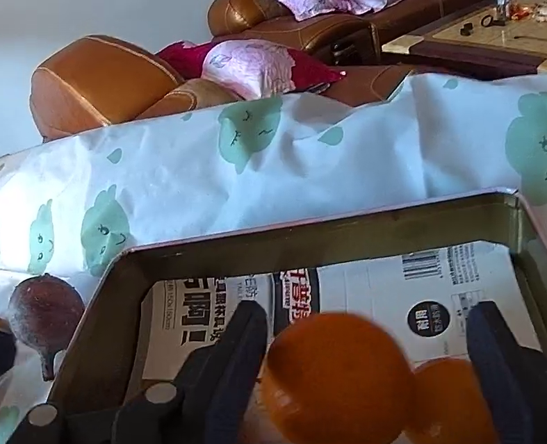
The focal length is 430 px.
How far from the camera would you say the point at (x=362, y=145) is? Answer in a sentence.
The point at (x=362, y=145) is at a depth of 21.2 cm.
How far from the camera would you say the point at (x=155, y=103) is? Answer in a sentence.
The point at (x=155, y=103) is at a depth of 114.5 cm.
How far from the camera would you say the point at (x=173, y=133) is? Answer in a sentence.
The point at (x=173, y=133) is at a depth of 27.8 cm.
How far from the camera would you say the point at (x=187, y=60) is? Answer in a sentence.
The point at (x=187, y=60) is at a depth of 135.6 cm.
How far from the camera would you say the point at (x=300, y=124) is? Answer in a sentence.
The point at (x=300, y=124) is at a depth of 24.0 cm.
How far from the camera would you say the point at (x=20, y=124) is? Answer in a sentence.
The point at (x=20, y=124) is at a depth of 204.0 cm.
